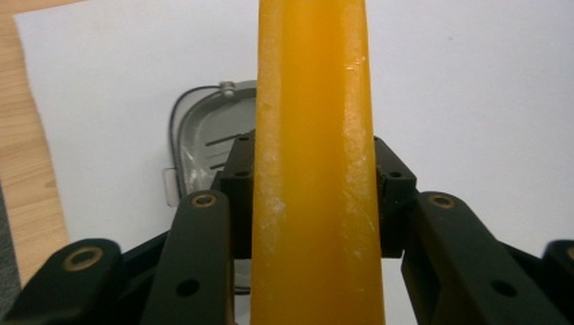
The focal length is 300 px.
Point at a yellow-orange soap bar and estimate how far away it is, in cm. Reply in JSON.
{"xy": [316, 279], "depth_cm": 7.1}
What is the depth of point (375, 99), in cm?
25.3
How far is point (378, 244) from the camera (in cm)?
7.3
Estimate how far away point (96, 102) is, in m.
0.215
